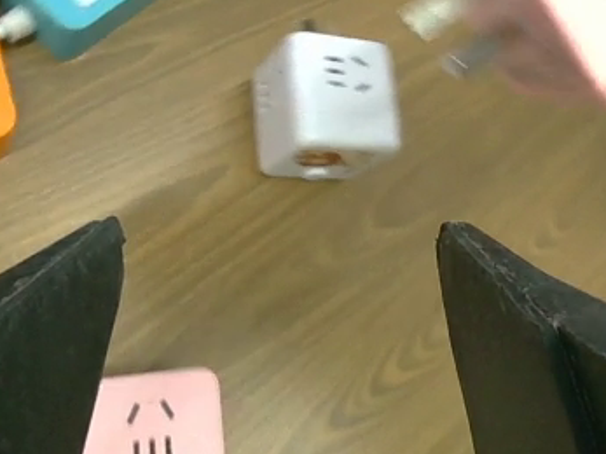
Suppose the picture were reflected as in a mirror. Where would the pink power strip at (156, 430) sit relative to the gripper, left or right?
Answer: right
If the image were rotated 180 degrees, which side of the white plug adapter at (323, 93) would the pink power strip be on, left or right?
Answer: right
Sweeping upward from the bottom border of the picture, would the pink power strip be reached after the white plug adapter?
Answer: no
